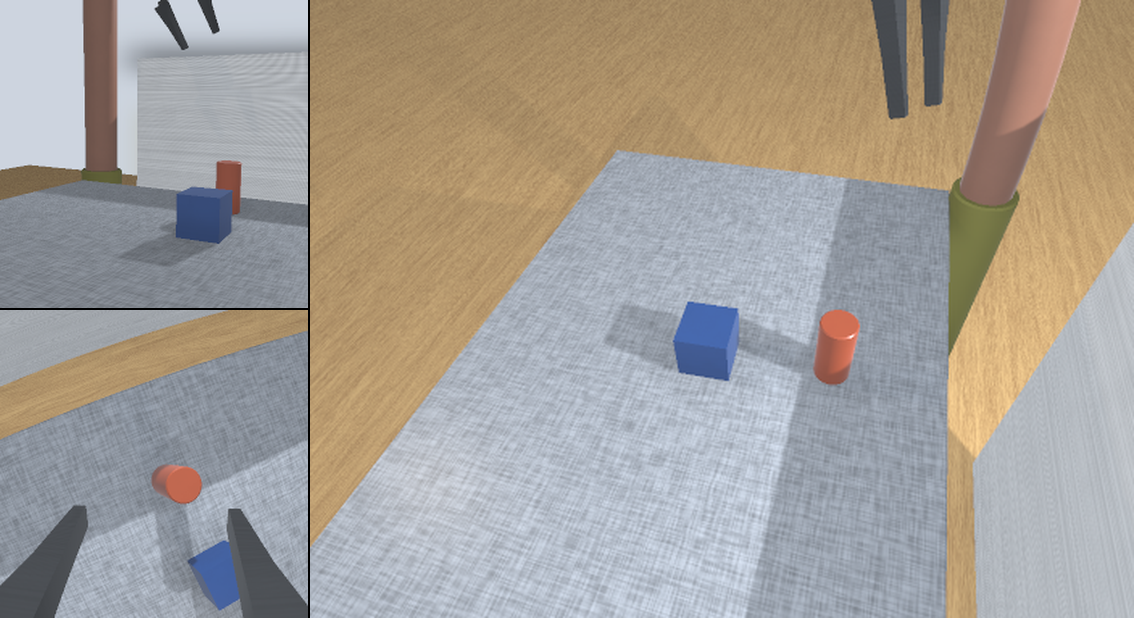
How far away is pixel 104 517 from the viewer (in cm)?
43.3

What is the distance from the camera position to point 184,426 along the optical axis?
450 millimetres

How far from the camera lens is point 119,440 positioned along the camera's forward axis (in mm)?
434

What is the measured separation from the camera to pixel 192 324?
49.02 inches

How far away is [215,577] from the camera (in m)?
0.404
